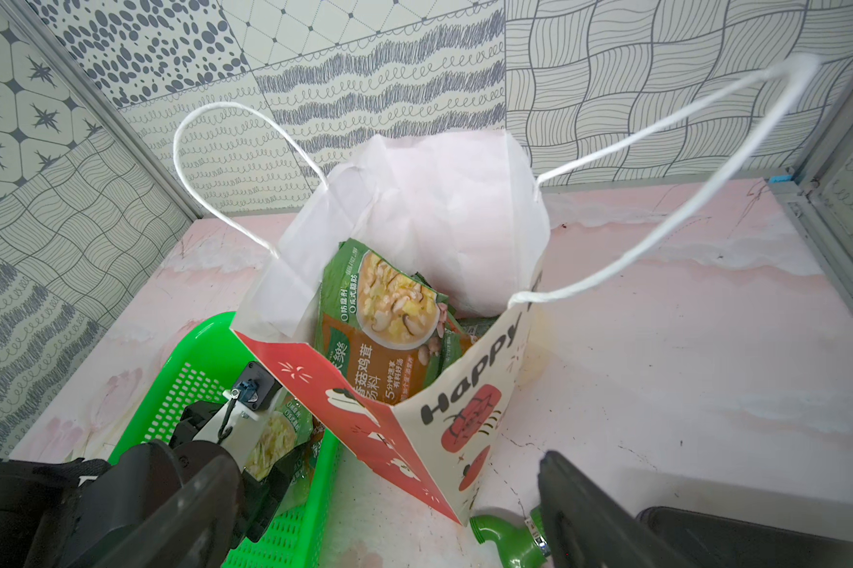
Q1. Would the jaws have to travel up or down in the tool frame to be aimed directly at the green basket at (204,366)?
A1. Down

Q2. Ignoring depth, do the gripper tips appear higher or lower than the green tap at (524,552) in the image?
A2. Higher

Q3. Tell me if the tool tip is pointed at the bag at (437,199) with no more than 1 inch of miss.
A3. Nope

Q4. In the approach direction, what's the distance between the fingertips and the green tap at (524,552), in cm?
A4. Approx. 8.8 centimetres

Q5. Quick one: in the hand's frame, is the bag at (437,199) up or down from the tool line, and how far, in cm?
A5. Up 2.1 centimetres

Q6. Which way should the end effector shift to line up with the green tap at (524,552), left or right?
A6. Right

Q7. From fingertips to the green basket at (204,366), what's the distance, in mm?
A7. Approx. 436 millimetres

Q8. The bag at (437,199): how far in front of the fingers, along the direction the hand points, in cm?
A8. Approx. 23.3 centimetres

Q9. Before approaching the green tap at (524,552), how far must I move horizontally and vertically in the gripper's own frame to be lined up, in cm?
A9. Right 11.7 centimetres; down 22.1 centimetres

